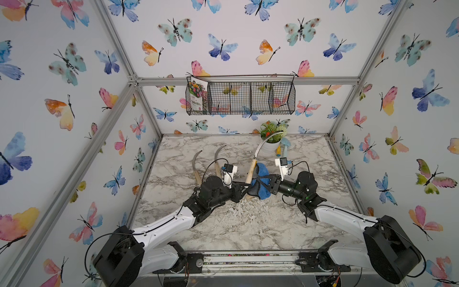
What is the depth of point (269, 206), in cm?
91.6
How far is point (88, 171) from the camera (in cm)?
61.6
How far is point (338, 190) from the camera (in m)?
0.968
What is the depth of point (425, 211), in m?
0.637
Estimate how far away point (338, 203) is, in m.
0.928
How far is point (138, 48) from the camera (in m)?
0.849
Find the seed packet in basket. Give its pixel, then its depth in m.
(198, 88), 0.892 m
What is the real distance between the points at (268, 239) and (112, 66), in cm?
105.8
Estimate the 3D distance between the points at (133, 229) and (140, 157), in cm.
69.7
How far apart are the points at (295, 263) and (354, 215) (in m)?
0.380
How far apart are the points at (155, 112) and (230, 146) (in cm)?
50.9
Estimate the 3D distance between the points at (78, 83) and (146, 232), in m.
0.607
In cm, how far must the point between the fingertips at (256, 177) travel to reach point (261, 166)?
5.0
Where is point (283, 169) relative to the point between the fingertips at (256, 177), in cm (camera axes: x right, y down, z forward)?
10.5, -3.7, -4.1
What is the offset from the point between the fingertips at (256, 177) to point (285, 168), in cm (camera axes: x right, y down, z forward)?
11.4, -4.3, -4.2
